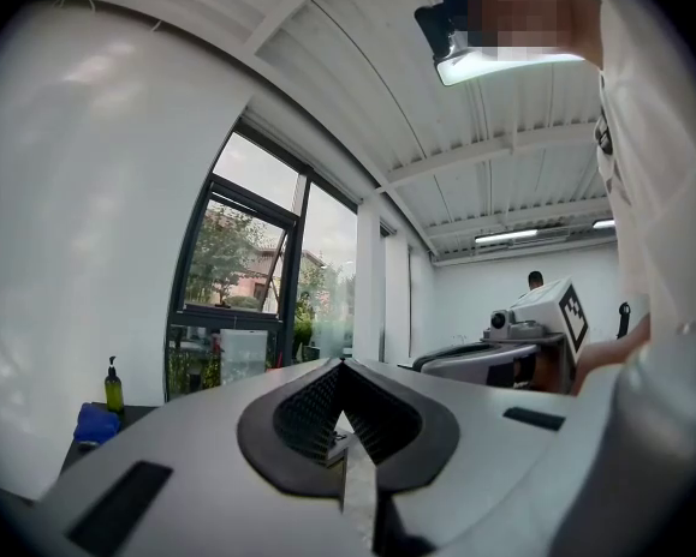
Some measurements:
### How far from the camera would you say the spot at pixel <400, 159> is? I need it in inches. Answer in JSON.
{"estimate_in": 73.6}

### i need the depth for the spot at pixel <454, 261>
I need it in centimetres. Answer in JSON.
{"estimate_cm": 402.7}

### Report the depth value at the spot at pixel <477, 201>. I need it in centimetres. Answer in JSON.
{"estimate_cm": 246.6}

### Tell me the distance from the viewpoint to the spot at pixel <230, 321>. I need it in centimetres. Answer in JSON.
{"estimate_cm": 96.6}

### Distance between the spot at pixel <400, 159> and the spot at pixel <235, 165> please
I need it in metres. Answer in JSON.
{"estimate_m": 1.766}

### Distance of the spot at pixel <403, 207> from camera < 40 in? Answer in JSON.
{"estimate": false}

